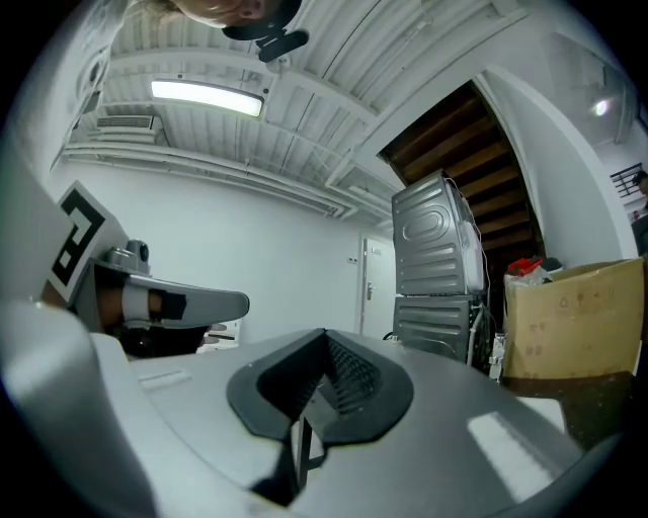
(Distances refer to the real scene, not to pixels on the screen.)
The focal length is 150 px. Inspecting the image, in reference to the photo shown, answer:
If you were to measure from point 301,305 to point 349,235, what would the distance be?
148.9 centimetres

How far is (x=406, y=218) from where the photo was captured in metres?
1.038

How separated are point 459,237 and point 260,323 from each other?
2.166 metres

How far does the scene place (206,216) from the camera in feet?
5.566

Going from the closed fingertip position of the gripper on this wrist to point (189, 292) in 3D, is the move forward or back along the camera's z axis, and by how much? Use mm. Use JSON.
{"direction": "back", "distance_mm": 18}

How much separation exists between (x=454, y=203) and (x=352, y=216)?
2.180m

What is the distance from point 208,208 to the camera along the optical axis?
1720 mm

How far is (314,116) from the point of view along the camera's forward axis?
1.289 m

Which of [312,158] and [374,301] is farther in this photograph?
[374,301]

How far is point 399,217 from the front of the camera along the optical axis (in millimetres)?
1099

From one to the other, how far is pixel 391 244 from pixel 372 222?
69.5cm

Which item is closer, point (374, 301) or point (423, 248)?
point (423, 248)

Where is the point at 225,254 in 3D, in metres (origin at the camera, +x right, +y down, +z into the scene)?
(-1.301, 0.001, 1.742)

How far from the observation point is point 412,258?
3.098ft

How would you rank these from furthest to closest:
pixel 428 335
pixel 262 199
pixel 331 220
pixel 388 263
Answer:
pixel 388 263
pixel 331 220
pixel 262 199
pixel 428 335

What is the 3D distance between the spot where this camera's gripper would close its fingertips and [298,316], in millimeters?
2133

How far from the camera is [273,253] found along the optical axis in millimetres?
2049

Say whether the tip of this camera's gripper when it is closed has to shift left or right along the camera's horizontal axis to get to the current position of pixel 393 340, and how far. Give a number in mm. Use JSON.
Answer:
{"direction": "right", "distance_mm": 316}

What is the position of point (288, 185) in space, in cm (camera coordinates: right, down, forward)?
(-53.9, -95.4, 197.5)

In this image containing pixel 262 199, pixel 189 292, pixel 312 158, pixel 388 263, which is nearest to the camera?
pixel 189 292

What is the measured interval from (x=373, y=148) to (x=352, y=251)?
1.714 metres

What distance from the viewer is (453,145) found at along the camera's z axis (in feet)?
3.392

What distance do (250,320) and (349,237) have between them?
2070 millimetres

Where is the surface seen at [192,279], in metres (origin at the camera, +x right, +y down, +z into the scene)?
(-1.636, 0.310, 1.498)

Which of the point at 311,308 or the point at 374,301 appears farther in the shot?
the point at 374,301

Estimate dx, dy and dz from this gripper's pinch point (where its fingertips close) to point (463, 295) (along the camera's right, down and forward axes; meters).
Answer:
(0.708, 0.161, 0.511)

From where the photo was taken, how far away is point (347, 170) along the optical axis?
1771mm
